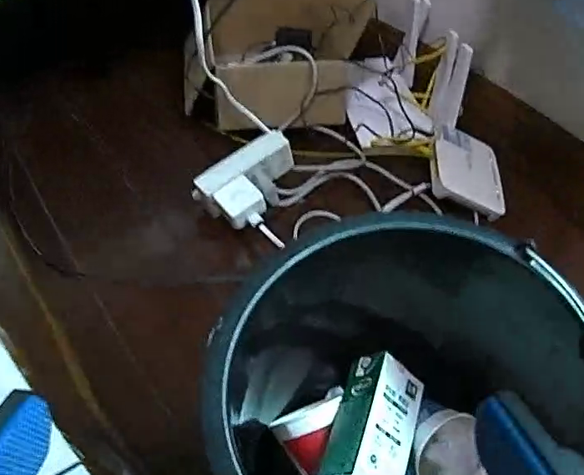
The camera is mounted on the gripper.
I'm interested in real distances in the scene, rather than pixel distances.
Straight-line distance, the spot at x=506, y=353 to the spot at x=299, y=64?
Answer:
0.507 m
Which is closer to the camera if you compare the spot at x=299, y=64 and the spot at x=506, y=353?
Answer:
the spot at x=506, y=353
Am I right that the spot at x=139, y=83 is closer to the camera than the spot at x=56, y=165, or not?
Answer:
nope
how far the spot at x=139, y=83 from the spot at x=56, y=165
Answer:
0.237 m
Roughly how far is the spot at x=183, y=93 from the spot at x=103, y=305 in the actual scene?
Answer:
0.434 m
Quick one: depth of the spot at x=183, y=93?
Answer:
0.834 m
